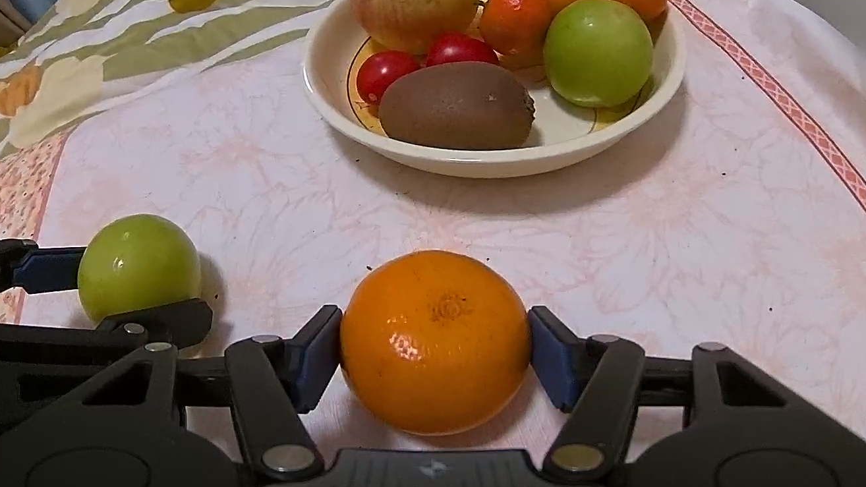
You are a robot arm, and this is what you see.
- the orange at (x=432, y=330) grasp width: 50mm
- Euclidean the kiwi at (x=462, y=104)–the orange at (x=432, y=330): 104mm
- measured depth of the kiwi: 193mm
